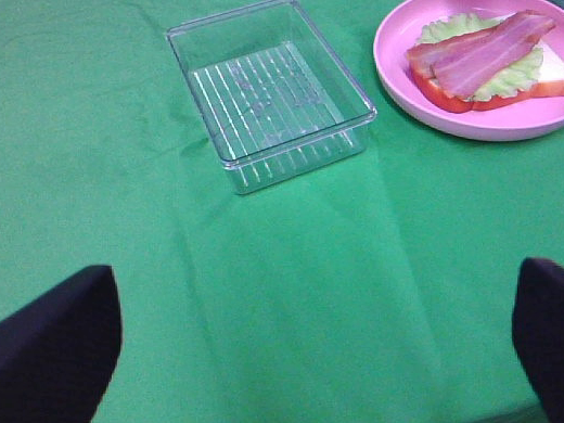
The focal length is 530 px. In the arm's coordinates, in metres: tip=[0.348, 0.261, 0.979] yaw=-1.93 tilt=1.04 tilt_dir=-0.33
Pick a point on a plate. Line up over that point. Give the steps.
Plate: at (533, 117)
Where the gripper would land: below the picture
Gap right in the picture ~ 0.189 m
Gap up in the picture ~ 0.278 m
Picture right, in the arm's axes = (cos(yaw), sin(yaw)) = (cos(-1.93), sin(-1.93)) = (-0.352, -0.936)
Picture up, in the arm's axes = (-sin(yaw), cos(yaw)) = (0.936, -0.352)
Move = gap right * picture right + gap up * picture up = 0.189 * (-0.352, -0.936) + 0.278 * (0.936, -0.352) = (0.194, -0.275) m
Target = tip + move = (0.348, 0.261) + (0.194, -0.275) = (0.542, -0.014) m
Distance to move = sqrt(0.194**2 + (-0.275)**2) = 0.337 m
Lined up before moving (within 0.02 m)? 0.337 >= 0.02, so no
